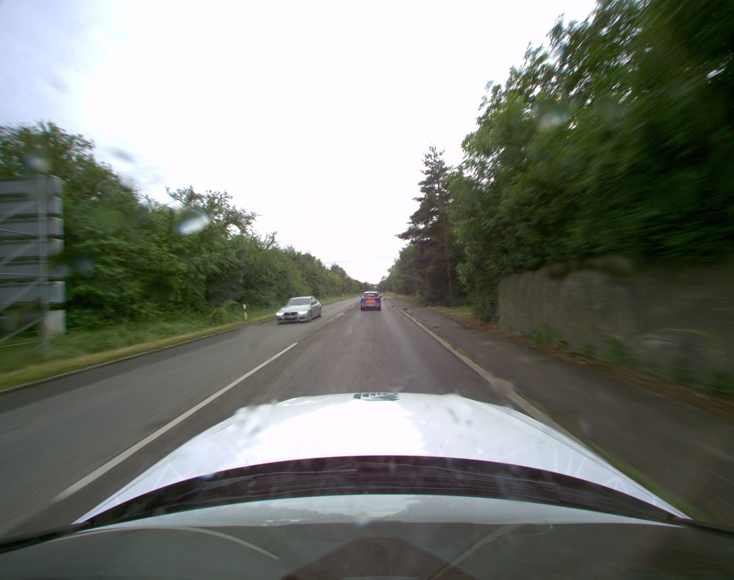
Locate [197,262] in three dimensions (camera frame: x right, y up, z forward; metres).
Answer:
(-10.39, 1.51, 16.35)

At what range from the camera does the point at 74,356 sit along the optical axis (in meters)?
7.54

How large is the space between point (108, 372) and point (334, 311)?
16417 millimetres

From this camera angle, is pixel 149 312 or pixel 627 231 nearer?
pixel 627 231

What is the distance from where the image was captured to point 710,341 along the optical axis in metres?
3.39

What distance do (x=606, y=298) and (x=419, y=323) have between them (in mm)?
7754

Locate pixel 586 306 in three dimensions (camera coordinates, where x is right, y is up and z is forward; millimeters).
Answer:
(4218, -361, 5415)

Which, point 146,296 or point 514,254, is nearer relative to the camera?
point 514,254

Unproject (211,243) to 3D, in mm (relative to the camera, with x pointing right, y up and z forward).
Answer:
(-10634, 2908, 18233)

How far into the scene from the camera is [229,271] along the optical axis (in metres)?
20.3

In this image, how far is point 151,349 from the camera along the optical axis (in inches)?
331

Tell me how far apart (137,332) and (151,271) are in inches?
231

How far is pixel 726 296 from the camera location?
324 centimetres

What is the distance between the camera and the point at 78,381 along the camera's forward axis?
5.70 metres

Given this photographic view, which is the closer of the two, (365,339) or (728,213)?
(728,213)

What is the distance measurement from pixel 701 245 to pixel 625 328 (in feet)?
5.50

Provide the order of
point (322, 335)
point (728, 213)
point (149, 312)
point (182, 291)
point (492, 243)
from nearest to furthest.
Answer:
1. point (728, 213)
2. point (492, 243)
3. point (322, 335)
4. point (149, 312)
5. point (182, 291)

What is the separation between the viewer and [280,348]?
7.64 meters

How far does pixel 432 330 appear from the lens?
994 cm

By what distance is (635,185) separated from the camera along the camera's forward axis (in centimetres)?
376

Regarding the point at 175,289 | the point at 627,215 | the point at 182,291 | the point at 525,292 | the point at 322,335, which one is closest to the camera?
the point at 627,215

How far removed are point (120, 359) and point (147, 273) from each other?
9.53 metres

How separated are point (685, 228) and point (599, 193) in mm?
1047
